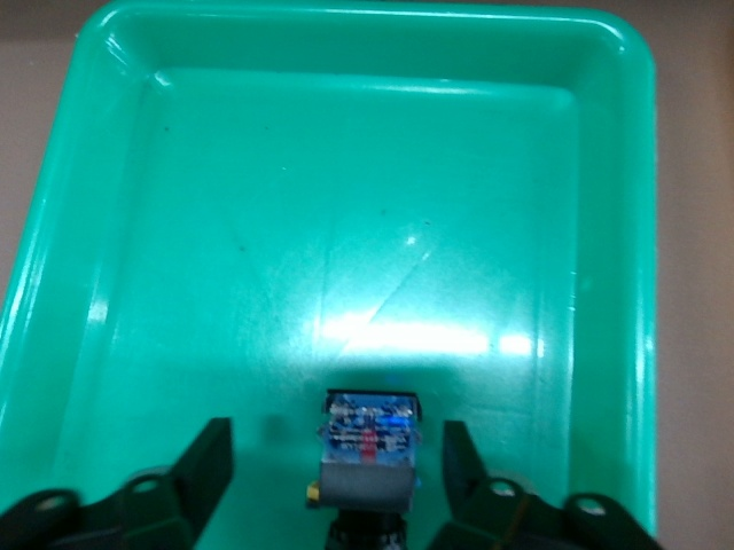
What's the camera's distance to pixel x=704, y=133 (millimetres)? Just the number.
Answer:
197
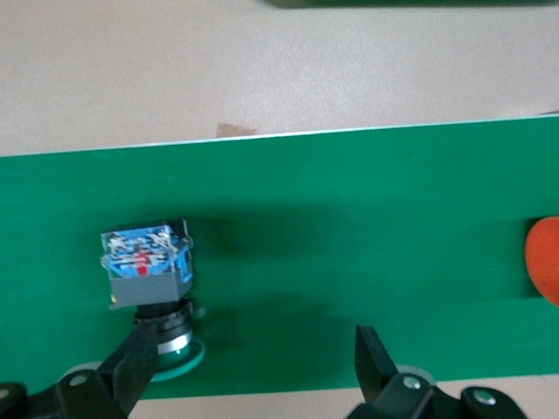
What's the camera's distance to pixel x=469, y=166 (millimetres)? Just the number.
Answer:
177
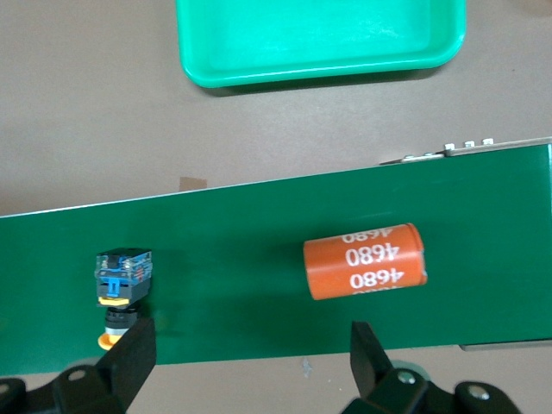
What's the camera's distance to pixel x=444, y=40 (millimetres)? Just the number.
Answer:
292
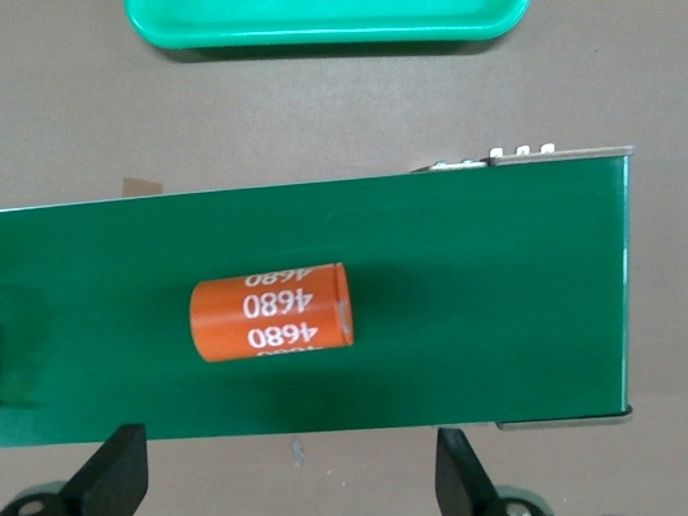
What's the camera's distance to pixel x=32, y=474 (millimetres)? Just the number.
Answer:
382
